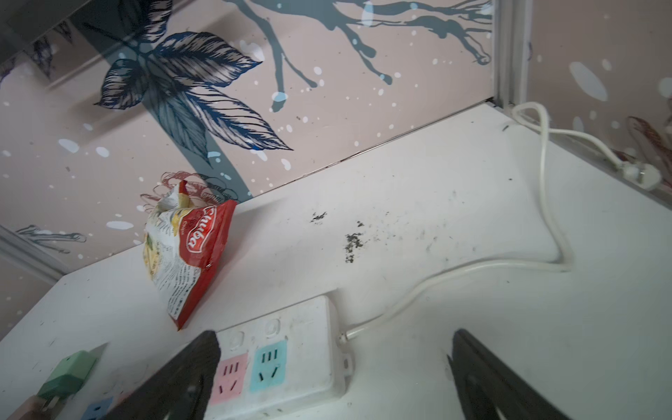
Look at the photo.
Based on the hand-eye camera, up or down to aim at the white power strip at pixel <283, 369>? Down
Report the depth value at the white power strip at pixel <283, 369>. 20.4 centimetres
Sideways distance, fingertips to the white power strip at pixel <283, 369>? Left 4.3 centimetres
